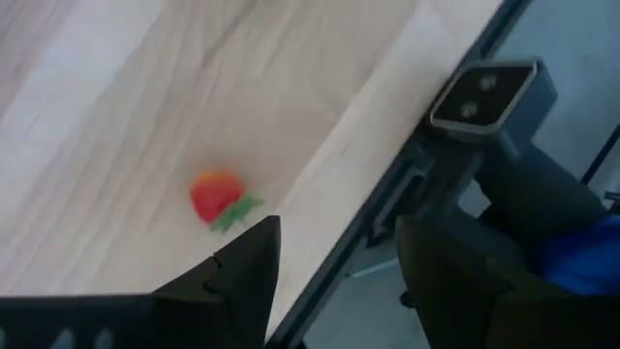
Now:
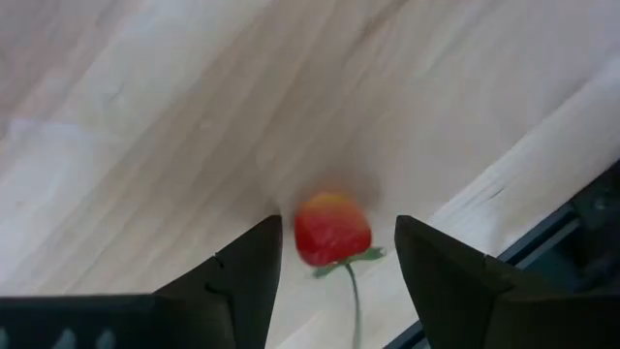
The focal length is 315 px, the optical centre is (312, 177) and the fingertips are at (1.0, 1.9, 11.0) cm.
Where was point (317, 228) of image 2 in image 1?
[207, 196]
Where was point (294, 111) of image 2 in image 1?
[167, 120]
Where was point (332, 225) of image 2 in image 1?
[217, 191]
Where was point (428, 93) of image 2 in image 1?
[264, 91]
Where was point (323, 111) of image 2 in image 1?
[188, 118]
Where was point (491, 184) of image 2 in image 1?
[336, 147]
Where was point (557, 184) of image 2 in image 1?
[387, 141]
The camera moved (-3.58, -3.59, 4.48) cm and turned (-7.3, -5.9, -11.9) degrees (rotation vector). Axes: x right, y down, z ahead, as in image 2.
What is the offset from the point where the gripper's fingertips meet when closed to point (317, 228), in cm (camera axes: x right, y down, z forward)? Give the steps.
In image 1: (207, 196)
Lens distortion: small
Corrected for the turn = (207, 196) rotated by (7.3, 5.9, 11.9) degrees = (244, 138)
Disparity in y = 138 - 228 = -90 px
Pixels from centre = 138 - 177 = -39 px
Depth = (focal length * move down - pixels from centre * move ahead) / disparity = (315 * (-3.59) - (-39) * 4.48) / (-90) = (-1130.85 - (-174.72)) / (-90) = -956.13 / (-90) = 10.6 cm
Right of the camera = (x - centre x) * depth / focal length = (317 - 312) * 10.6 / 315 = 0.2 cm
Down from the camera = (y - centre y) * depth / focal length = (228 - 177) * 10.6 / 315 = 1.7 cm
From the fingertips = (right, down, depth) - fingertips = (0.2, 1.7, 10.6) - (1.0, 1.9, 11.0) = (-0.8, -0.2, -0.4) cm
If I closed now, would that point be between the fingertips? yes
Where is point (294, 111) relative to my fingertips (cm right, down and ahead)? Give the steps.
In image 1: (167, 120)
Lens distortion: small
Corrected for the turn = (167, 120) rotated by (7.3, 5.9, 11.9) degrees = (219, 55)
Disparity in x = 219 - 294 = -75 px
Pixels from centre = 219 - 312 = -93 px
Depth = (focal length * move right - pixels from centre * move ahead) / disparity = (315 * (-3.58) - (-93) * 4.48) / (-75) = (-1127.7 - (-416.64)) / (-75) = -711.06 / (-75) = 9.5 cm
Right of the camera = (x - centre x) * depth / focal length = (294 - 312) * 9.5 / 315 = -0.5 cm
Down from the camera = (y - centre y) * depth / focal length = (111 - 177) * 9.5 / 315 = -2.0 cm
From the fingertips = (right, down, depth) - fingertips = (-0.5, -2.0, 9.5) - (1.0, 1.9, 11.0) = (-1.5, -3.9, -1.5) cm
If I closed now, would that point be between the fingertips? no
